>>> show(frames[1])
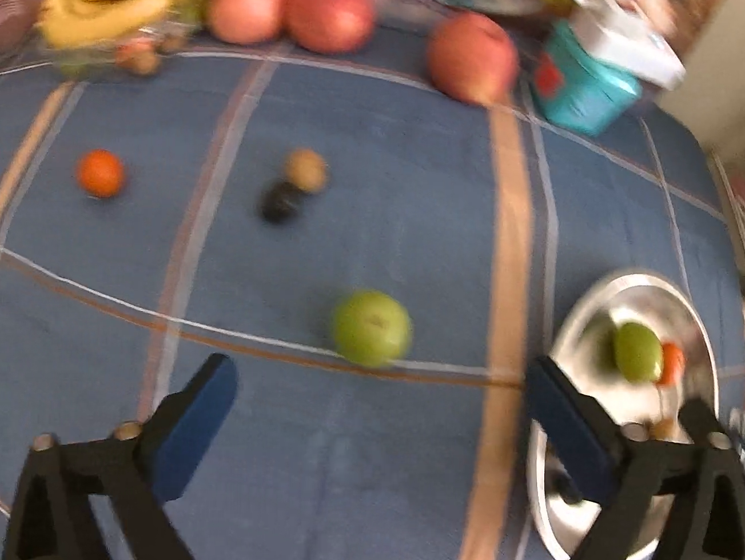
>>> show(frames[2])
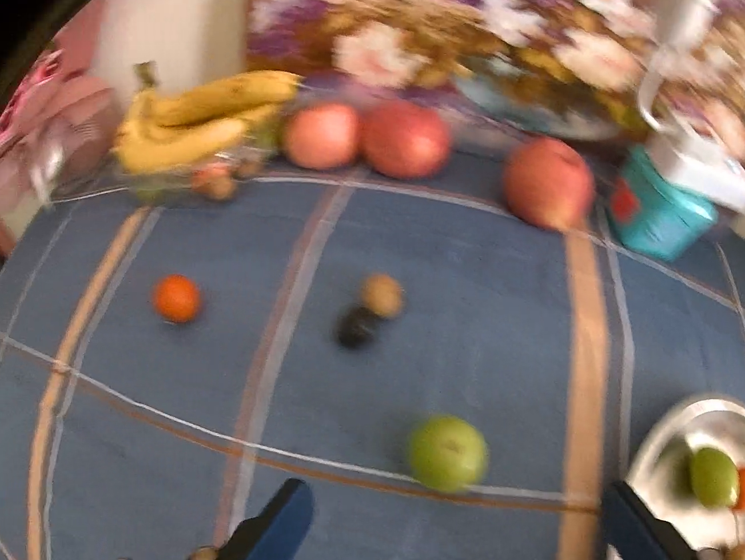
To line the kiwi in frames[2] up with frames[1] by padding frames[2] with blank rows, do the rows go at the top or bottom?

bottom

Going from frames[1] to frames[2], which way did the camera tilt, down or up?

up

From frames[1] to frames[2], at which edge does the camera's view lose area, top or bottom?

bottom

